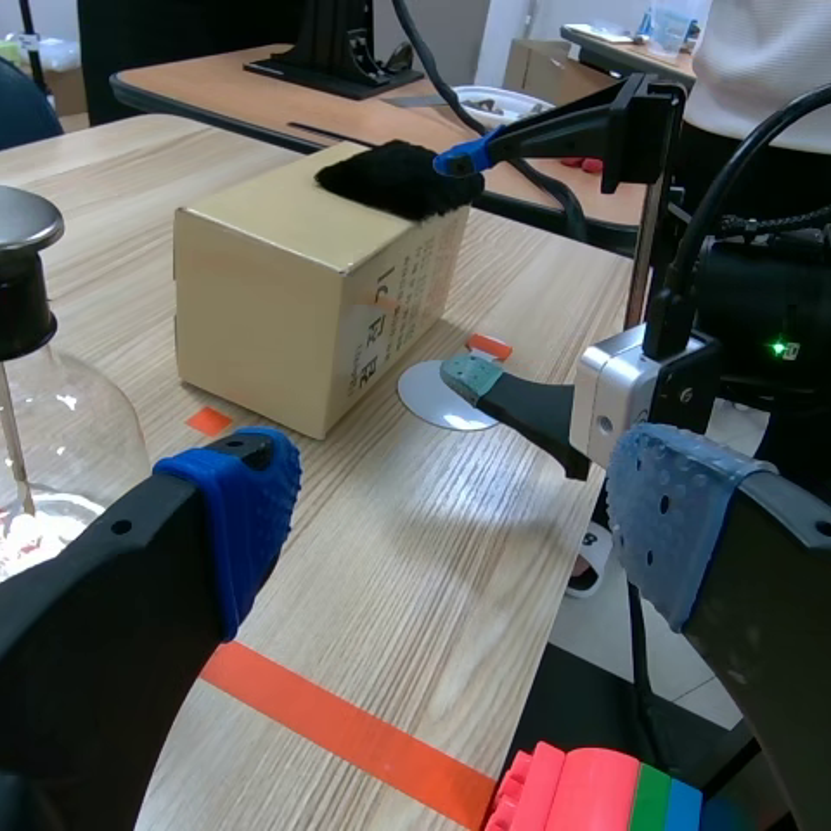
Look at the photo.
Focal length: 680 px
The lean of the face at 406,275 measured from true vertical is 1 degree.
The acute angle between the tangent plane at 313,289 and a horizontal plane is 89 degrees.
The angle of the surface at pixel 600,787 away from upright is 59 degrees.
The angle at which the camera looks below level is 37 degrees.
